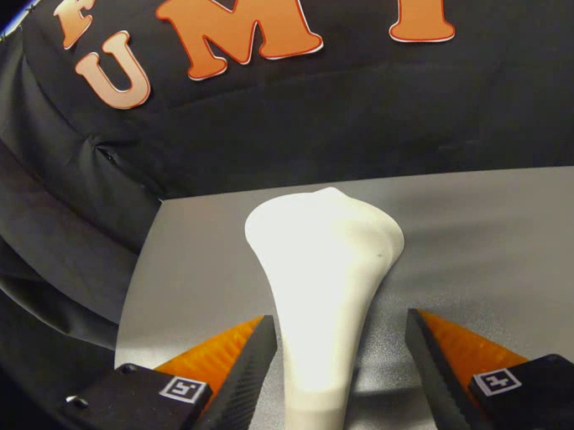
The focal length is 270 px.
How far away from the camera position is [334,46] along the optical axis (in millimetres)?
559

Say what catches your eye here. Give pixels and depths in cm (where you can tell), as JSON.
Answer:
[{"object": "white garment steamer", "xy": [323, 276]}, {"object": "black cloth wall", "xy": [382, 126], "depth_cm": 76.4}]

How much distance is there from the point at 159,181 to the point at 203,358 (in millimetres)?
1204

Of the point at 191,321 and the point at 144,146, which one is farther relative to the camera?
the point at 144,146

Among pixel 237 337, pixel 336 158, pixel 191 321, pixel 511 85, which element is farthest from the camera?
pixel 336 158

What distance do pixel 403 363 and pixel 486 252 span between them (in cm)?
14.1

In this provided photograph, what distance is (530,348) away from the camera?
13.3 cm

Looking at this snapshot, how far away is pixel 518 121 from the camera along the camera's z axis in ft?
1.96

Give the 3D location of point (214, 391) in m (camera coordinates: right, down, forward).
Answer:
(-0.031, 0.074, 0.079)

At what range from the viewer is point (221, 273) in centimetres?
27.2

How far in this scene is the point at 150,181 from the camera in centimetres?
116.0

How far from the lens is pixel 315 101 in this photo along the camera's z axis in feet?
2.36

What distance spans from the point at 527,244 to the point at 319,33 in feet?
2.18

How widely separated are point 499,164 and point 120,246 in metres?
1.12

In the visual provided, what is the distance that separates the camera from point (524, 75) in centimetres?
45.9

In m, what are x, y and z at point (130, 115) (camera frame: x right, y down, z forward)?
(-0.580, -0.394, 0.808)

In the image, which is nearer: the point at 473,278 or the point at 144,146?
the point at 473,278

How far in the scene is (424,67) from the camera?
1.849ft
